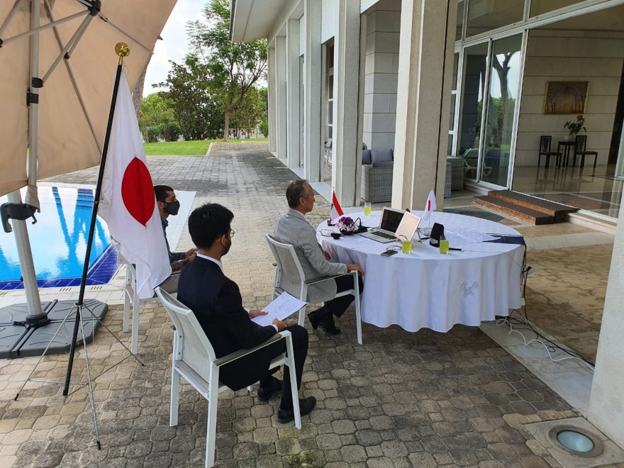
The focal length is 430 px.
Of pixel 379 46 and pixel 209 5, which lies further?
pixel 209 5

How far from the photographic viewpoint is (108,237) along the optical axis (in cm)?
761

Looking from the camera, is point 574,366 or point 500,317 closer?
point 574,366

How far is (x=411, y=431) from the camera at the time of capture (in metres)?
2.69

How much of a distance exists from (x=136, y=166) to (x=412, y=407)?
8.11 feet

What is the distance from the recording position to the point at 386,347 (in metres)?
3.68

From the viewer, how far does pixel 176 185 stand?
12180mm

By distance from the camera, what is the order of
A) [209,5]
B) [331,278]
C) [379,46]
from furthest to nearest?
[209,5], [379,46], [331,278]

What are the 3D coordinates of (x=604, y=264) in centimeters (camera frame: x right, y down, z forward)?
(374, 38, 554)

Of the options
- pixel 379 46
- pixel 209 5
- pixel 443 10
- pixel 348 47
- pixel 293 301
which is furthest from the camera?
pixel 209 5

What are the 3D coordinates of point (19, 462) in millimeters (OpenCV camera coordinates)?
(-1665, 1298, 2469)

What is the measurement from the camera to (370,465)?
7.97ft

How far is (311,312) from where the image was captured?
4.06m

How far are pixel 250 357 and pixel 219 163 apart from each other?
52.9 feet

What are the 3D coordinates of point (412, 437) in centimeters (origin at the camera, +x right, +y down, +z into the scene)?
(61, 124, 264)

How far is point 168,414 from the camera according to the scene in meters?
2.88

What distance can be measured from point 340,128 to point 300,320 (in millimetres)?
5843

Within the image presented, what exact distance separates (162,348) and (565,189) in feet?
30.4

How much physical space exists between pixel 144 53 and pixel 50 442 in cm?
293

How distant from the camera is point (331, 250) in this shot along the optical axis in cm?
397

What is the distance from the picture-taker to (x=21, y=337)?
3740mm

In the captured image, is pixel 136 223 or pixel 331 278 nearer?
pixel 136 223

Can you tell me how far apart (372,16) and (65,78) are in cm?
903
